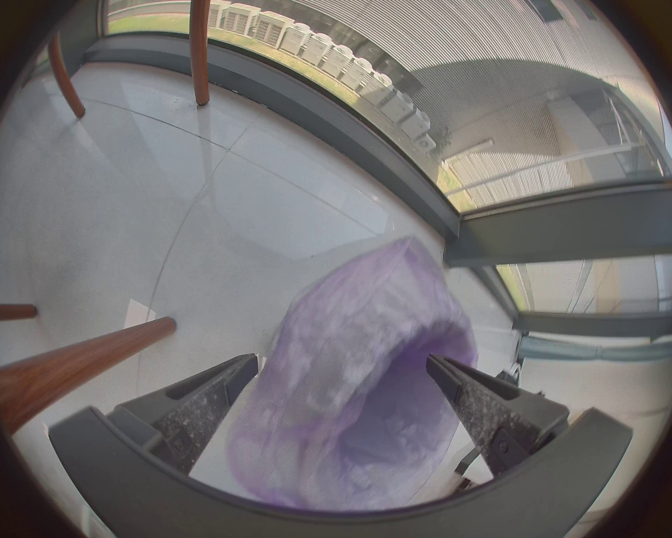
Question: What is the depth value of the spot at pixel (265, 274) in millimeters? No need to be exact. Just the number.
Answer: 300

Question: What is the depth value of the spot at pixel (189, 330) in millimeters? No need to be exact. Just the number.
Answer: 234

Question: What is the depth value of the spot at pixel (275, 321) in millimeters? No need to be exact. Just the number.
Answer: 305

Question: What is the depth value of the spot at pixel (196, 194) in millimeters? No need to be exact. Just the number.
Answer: 244

